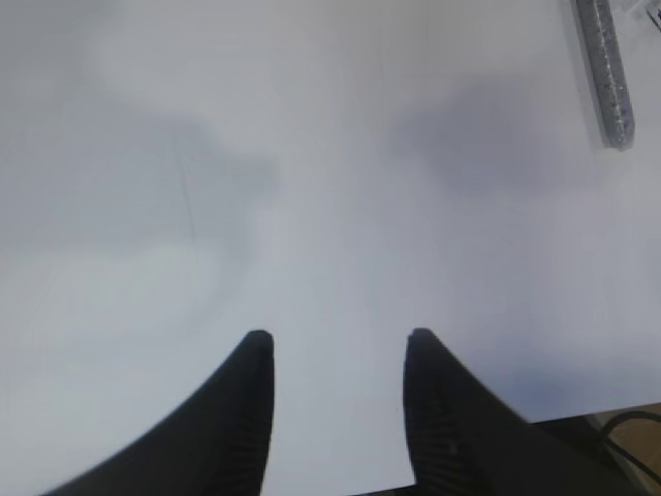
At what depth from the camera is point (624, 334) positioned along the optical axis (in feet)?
0.979

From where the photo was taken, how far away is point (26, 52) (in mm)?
255

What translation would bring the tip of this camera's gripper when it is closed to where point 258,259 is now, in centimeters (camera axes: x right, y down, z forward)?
(-4.1, -1.6, 15.2)

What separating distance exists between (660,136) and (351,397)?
0.756 feet

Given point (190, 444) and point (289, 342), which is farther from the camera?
point (289, 342)

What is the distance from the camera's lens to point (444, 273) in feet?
0.933

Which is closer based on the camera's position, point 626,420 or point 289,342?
point 289,342

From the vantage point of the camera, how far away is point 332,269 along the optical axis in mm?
277

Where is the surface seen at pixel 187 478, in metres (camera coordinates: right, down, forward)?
(-0.018, 0.031, 0.064)

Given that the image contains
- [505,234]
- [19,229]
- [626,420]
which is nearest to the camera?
[19,229]

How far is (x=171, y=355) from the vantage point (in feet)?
0.886

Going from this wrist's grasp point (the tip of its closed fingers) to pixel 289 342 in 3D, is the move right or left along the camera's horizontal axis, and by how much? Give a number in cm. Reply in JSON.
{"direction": "left", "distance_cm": 2.4}

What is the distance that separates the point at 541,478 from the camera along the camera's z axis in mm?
64

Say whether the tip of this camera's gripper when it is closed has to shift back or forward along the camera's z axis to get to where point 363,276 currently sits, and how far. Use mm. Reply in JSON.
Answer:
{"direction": "forward", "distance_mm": 159}

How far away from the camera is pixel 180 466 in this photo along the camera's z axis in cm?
6.7

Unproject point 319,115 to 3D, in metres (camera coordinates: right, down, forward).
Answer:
(-0.006, -0.062, 0.272)

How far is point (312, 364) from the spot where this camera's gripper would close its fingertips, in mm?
164

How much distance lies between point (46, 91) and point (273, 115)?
0.113 meters

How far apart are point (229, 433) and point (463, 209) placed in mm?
230

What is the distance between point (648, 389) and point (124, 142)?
1.071 feet

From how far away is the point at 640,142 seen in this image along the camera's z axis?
0.962 ft

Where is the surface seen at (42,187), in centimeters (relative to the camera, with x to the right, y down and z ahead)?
(-14.5, -2.2, 25.9)

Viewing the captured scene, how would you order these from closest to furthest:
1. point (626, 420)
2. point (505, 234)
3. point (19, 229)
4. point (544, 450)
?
point (544, 450) → point (19, 229) → point (505, 234) → point (626, 420)

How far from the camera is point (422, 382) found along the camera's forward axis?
3.95 inches

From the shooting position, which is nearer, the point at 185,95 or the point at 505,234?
the point at 185,95

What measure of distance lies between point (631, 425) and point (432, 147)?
213 mm

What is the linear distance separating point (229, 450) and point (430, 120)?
0.235m
